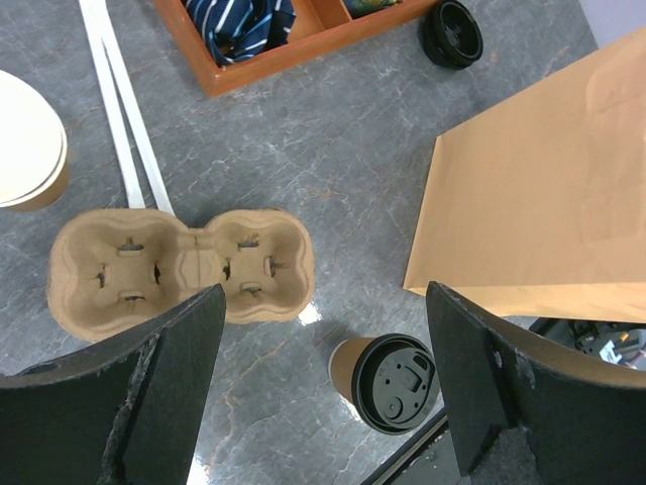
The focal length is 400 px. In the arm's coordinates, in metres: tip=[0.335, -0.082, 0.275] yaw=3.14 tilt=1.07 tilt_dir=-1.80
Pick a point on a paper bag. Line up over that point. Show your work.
Paper bag: at (532, 222)
Where the gripper would land: (226, 299)
Gap right in the picture: about 0.225 m
Gap up in the picture: about 0.061 m
Picture right, in the arm's axes = (cos(yaw), sin(yaw)) = (cos(3.14), sin(3.14)) = (-1.000, 0.002)
Picture up, in the arm's axes = (-sin(yaw), cos(yaw)) = (-0.002, -1.000)
Move = gap right * picture right + gap up * picture up = 0.225 * (-1.000, 0.002) + 0.061 * (-0.002, -1.000) = (-0.225, -0.061) m
Goal = tip + move = (0.335, -0.082) + (-0.225, -0.061) = (0.110, -0.143) m
Length of the move = sqrt((-0.225)^2 + (-0.061)^2) = 0.233 m
Lined up to begin with (within 0.02 m)? 0.233 >= 0.02, so no
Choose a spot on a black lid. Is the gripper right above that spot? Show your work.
Black lid: at (396, 389)
Where the gripper would land: (226, 299)
Gap right in the picture: about 0.134 m
Gap up in the picture: about -0.079 m
Picture right, in the arm's axes = (cos(yaw), sin(yaw)) = (cos(3.14), sin(3.14)) = (-1.000, 0.002)
Picture up, in the arm's axes = (-sin(yaw), cos(yaw)) = (-0.002, -1.000)
Move = gap right * picture right + gap up * picture up = 0.134 * (-1.000, 0.002) + (-0.079) * (-0.002, -1.000) = (-0.134, 0.079) m
Goal = tip + move = (0.335, -0.082) + (-0.134, 0.079) = (0.201, -0.003) m
Length of the move = sqrt((-0.134)^2 + 0.079^2) = 0.156 m
Lined up (within 0.02 m)? 0.156 >= 0.02, so no
